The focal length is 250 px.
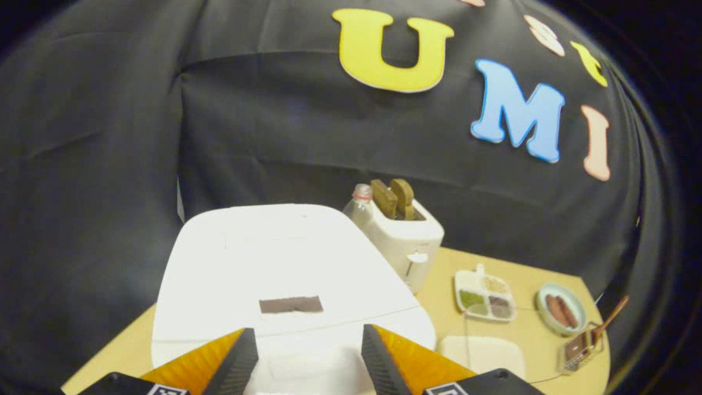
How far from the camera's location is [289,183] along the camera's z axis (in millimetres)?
730

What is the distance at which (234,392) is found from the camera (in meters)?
0.07

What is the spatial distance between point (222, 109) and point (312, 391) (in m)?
0.81

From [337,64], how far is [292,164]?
0.36m

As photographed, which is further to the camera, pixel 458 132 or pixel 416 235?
pixel 458 132

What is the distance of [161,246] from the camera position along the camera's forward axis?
26.30 inches

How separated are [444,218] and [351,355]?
0.65 metres

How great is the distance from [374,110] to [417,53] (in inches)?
9.50

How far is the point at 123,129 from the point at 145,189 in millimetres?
238

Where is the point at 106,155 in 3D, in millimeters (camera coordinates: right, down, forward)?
(-649, -167, 422)

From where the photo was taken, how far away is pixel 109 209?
454mm

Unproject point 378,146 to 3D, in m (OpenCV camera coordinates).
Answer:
(0.077, -0.159, 0.666)

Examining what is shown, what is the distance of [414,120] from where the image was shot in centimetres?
63.2

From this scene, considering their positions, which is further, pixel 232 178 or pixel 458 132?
pixel 232 178

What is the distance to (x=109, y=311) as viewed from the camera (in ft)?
1.34

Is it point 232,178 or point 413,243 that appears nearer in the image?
point 413,243

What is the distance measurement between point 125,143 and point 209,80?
1.131ft

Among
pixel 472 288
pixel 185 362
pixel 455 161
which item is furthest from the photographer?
pixel 455 161

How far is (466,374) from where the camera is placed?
7.6 cm

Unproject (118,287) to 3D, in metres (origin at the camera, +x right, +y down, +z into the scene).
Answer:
(-0.717, 0.298, 0.466)

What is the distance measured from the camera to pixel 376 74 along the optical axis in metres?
0.60

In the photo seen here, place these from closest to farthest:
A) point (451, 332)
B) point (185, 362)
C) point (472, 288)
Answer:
1. point (185, 362)
2. point (451, 332)
3. point (472, 288)

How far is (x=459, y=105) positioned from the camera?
606mm
